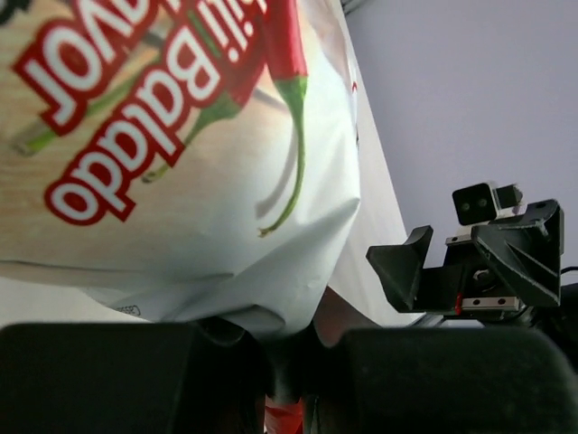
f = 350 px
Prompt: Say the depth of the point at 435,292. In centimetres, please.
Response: 32.7 centimetres

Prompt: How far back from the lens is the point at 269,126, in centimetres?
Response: 7.0 centimetres

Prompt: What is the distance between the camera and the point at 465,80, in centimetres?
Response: 68.6 centimetres

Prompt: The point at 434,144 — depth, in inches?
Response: 28.6 inches

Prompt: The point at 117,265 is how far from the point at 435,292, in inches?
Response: 12.3 inches

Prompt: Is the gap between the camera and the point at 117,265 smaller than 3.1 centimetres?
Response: nope

